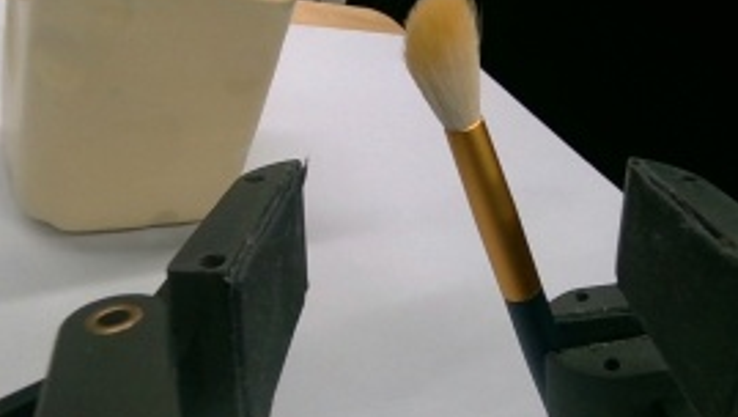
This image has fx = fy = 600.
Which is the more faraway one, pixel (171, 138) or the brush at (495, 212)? pixel (171, 138)
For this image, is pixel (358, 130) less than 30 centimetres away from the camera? no
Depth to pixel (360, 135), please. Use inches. about 14 inches
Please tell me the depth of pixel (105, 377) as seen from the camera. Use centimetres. about 6 centimetres
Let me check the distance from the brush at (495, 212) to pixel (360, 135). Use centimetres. about 28 centimetres
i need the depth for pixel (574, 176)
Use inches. about 17 inches
